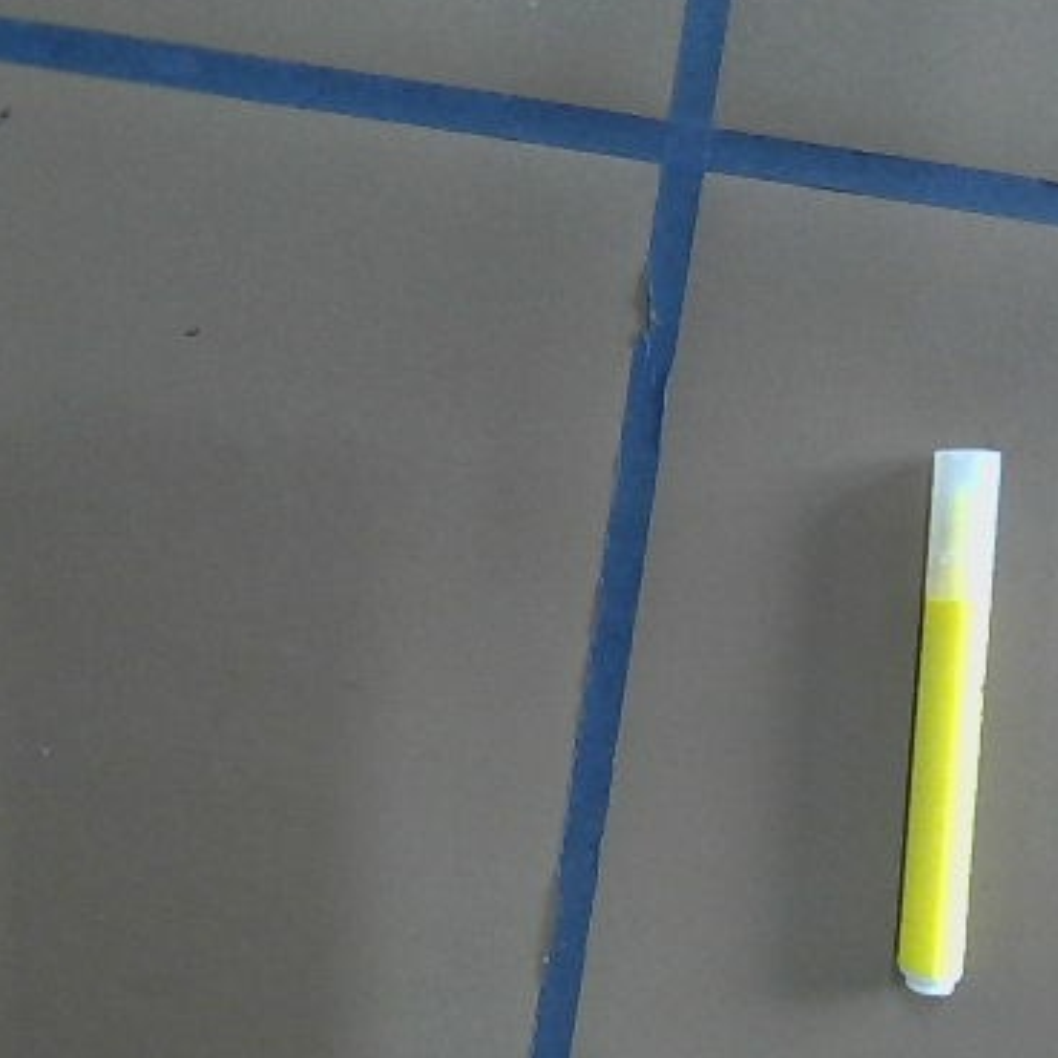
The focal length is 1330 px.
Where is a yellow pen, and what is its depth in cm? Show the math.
Location: (947, 720)
Edge pixels: (927, 996), (968, 448)
Apparent span = sqrt((968 - 927)**2 + (996 - 448)**2) = 550 px
Actual span ~ 13.4 cm
Depth = focal length * actual span / apparent span = 1330 * 13.4 / 550 = 32.4 cm
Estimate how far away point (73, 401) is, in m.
0.318
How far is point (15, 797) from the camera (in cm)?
32.7
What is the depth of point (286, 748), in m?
0.327
